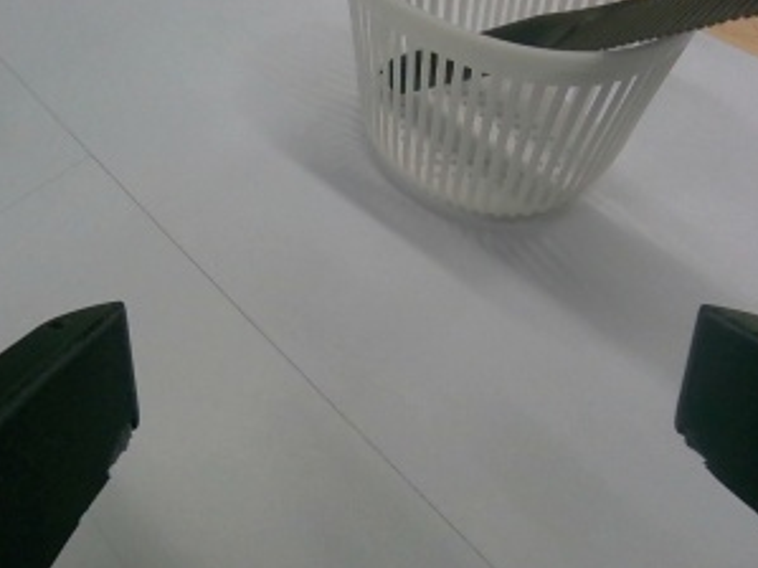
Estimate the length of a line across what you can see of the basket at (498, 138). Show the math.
Physical size ≈ 11.8 cm
Opposite edges: (361, 103), (647, 103)
Size in the image = 647 - 361 = 286 px
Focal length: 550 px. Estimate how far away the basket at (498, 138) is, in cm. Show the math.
Depth = focal length · physical size / size in the image = 550 · 11.8 / 286 = 22.7 cm
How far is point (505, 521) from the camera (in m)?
0.193
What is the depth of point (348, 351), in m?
0.228
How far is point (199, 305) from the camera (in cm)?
24.2
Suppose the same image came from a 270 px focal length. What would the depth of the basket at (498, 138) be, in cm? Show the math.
Depth = focal length · physical size / size in the image = 270 · 11.8 / 286 = 11.1 cm
